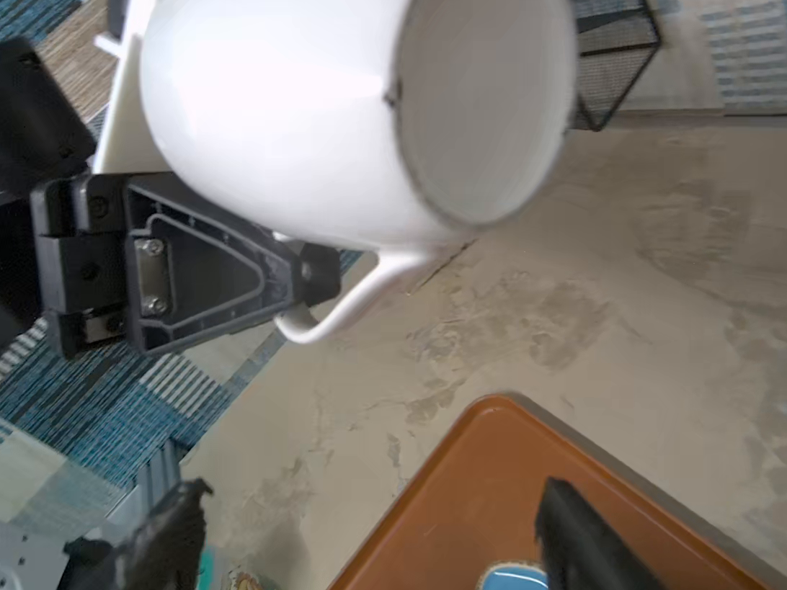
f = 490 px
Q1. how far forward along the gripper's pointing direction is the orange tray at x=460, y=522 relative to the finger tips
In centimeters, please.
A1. around 18.9cm

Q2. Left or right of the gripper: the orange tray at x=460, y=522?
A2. right

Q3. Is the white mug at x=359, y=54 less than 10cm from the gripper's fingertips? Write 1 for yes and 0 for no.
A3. 1

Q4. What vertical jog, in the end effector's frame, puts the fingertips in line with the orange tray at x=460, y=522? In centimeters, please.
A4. 28.1cm down

